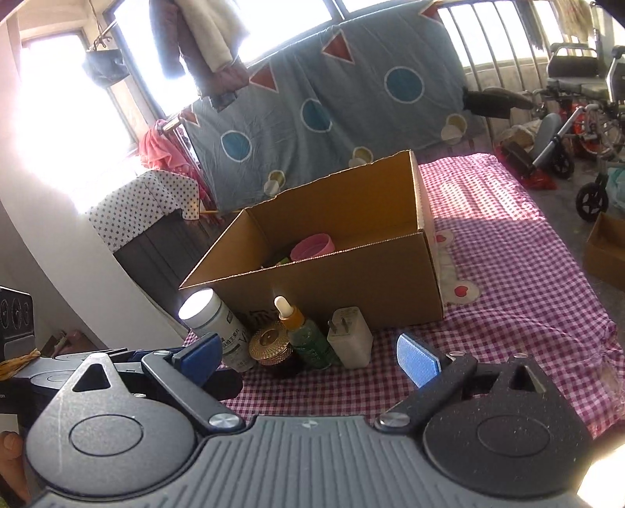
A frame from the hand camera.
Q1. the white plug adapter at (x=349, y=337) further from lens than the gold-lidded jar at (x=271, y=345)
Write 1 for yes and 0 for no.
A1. 0

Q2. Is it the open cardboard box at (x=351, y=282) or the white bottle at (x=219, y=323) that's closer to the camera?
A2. open cardboard box

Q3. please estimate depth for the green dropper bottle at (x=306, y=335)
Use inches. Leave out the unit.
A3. 10.4

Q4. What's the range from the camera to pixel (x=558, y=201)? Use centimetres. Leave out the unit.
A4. 87.6

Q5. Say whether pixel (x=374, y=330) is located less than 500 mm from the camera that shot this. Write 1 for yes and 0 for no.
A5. 1

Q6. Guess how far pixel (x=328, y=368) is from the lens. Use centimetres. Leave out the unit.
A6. 28.6

